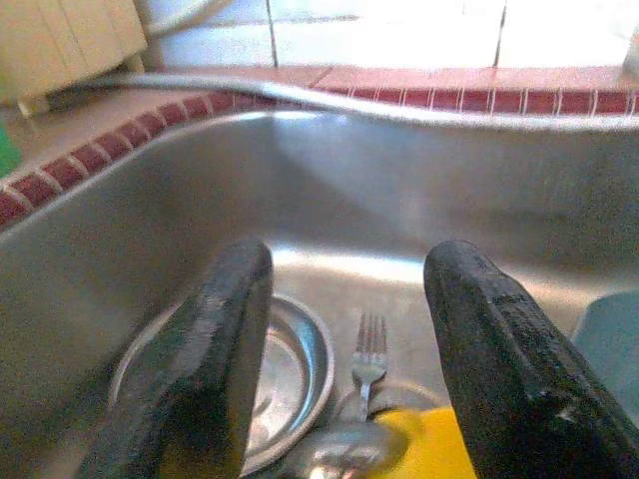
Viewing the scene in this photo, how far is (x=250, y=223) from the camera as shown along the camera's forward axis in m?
0.338

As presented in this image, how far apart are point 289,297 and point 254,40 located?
229 millimetres

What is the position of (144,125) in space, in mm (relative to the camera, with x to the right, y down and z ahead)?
(-122, -75, 280)

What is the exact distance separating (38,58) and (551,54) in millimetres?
357

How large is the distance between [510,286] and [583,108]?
221 millimetres

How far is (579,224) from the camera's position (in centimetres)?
26.8

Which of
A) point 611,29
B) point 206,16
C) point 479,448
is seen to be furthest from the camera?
point 206,16

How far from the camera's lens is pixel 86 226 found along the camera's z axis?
0.233 meters

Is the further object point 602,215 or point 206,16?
point 206,16

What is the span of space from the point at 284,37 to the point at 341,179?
0.143 meters

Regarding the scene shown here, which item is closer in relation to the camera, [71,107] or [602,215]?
[602,215]

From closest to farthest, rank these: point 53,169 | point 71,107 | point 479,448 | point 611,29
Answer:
point 479,448
point 53,169
point 611,29
point 71,107

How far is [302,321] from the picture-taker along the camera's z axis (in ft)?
1.037

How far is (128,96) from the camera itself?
0.323 m

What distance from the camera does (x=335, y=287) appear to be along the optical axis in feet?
1.117

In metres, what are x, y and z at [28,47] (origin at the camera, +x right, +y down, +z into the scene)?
(-0.188, -0.120, 0.261)

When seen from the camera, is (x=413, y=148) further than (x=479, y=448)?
Yes

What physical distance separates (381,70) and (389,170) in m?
0.096

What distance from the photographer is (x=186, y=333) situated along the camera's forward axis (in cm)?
6.3

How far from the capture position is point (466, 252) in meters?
0.091

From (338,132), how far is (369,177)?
0.040 m

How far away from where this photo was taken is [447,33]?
309 mm

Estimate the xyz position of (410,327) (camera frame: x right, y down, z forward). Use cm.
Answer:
(6.8, 7.1, 30.2)
